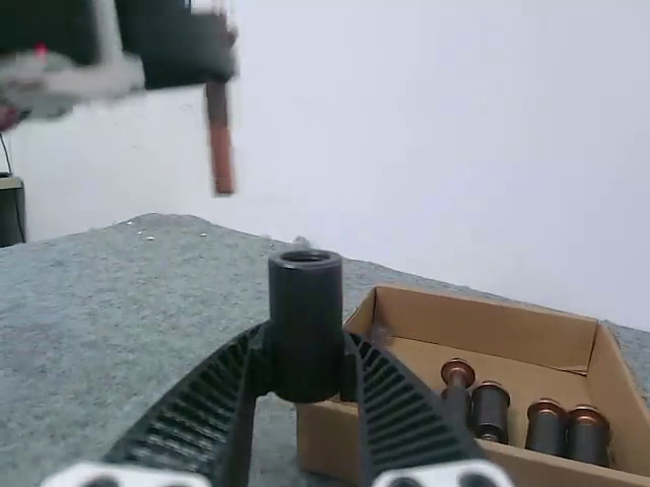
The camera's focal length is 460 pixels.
Checking: how far is the black sleeve @ x=305, y=303 from the spot at pixel x=171, y=371?
approx 23.2 centimetres
If I'm looking through this camera, how far away is the black sleeve @ x=305, y=303?
10.7 centimetres from the camera.
the camera and the spot at pixel x=392, y=457 less than 10 centimetres apart?
yes
Between the cardboard box @ x=488, y=327 and the spot at pixel x=445, y=447, what's closest to the camera?
The spot at pixel x=445, y=447 is in front.
Estimate, in the real 3D scene, the distance from the spot at pixel x=485, y=469 to the cardboard box @ x=488, y=327.
Close to 28.1 centimetres.
distance from camera to the spot at pixel x=512, y=32?
Maybe 39.7 centimetres.
How far is the spot at pixel x=512, y=35 from me, looking through this camera?
That's 39.7 centimetres.
The spot at pixel x=485, y=469 is how far from the camera?
I'd estimate 7.4 centimetres.
